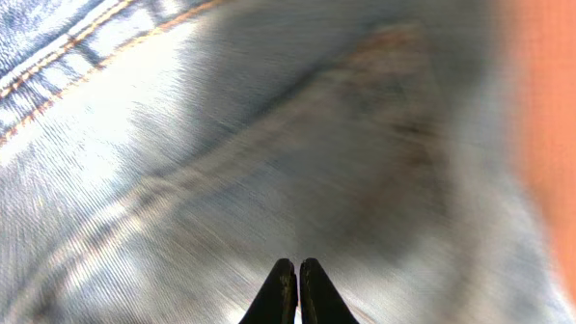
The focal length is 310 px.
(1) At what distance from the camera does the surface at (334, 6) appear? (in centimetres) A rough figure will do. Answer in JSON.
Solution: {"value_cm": 13}
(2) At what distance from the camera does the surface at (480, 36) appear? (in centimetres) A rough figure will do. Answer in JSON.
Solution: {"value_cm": 16}
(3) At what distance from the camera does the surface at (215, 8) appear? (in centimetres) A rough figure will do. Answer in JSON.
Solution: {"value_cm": 11}
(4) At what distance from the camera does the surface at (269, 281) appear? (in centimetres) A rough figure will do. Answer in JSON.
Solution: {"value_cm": 8}
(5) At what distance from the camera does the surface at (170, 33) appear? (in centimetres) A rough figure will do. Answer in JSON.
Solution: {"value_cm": 11}
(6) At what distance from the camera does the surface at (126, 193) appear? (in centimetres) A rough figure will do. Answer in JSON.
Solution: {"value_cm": 12}
